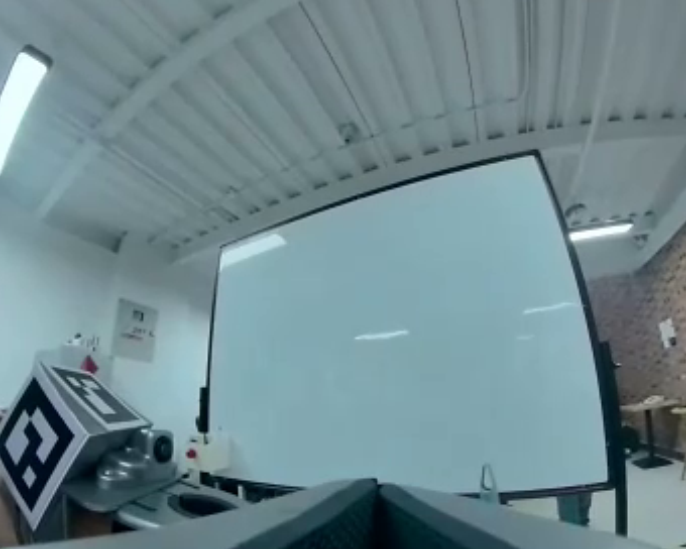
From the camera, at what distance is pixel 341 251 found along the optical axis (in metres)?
0.922

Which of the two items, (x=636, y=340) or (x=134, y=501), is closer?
(x=134, y=501)

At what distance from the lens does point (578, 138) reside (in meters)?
1.804

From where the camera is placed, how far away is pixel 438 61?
1.617 m

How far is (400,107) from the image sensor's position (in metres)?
1.941

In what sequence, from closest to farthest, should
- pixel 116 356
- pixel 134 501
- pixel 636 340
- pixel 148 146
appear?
pixel 134 501 < pixel 148 146 < pixel 116 356 < pixel 636 340

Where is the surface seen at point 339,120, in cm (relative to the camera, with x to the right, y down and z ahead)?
(-3.5, -105.7, 203.9)

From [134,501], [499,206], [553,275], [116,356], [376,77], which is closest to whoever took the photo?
[134,501]

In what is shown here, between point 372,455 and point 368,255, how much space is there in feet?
1.774

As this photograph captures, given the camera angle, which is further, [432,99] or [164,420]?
[164,420]

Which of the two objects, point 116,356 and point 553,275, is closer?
point 553,275

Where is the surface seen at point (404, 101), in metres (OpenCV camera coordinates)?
(0.374, -1.138, 1.891)

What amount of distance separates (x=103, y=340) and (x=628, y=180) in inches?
203.80

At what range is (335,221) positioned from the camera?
97.7 cm

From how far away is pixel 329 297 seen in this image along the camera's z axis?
88.0 cm

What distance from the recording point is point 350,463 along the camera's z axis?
67.3 centimetres

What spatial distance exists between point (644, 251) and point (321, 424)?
427.5 centimetres

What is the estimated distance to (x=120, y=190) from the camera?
246.7 cm

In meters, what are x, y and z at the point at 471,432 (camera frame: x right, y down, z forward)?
(0.283, 0.347, 0.575)

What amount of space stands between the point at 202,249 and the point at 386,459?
3.052m

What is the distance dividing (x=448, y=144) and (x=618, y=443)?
223.0cm

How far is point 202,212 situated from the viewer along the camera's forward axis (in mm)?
2883

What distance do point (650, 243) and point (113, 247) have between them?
6.009 m
